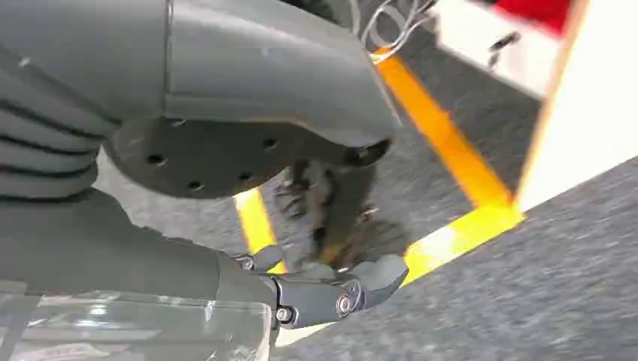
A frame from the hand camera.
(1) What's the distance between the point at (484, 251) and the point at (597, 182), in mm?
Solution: 238 mm.
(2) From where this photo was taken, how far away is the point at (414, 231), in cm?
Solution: 63.7 cm.
